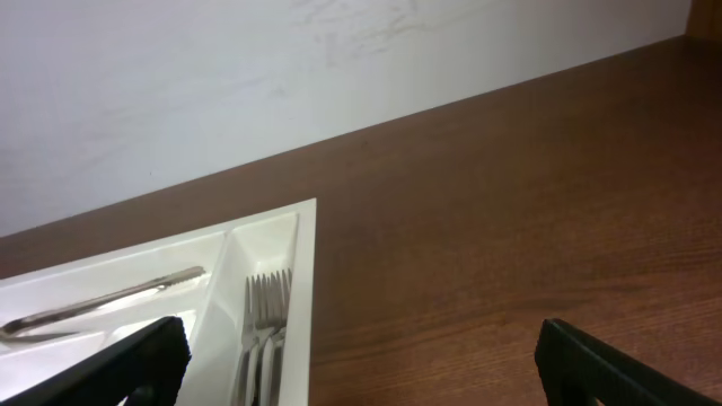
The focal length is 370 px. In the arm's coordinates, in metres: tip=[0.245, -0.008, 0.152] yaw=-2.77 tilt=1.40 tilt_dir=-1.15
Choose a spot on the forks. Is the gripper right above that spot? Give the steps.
Forks: at (262, 327)
Spot straight below the gripper: below the image
Error right in the image ≈ -0.129 m
Error up in the image ≈ 0.139 m
Image right, in the arm's axes = (cos(yaw), sin(yaw)) = (cos(-2.77), sin(-2.77)) = (-0.932, -0.363)
Image up, in the arm's axes = (-sin(yaw), cos(yaw)) = (0.363, -0.932)
Move = error right × image right + error up × image up = -0.129 × (-0.932, -0.363) + 0.139 × (0.363, -0.932) = (0.171, -0.083) m
Target = tip + move = (0.245, -0.008) + (0.171, -0.083) = (0.416, -0.091) m
Length of the move = √(0.171² + (-0.083)²) = 0.190 m
Lined up (within 0.02 m)? 0.190 ≥ 0.02, so no
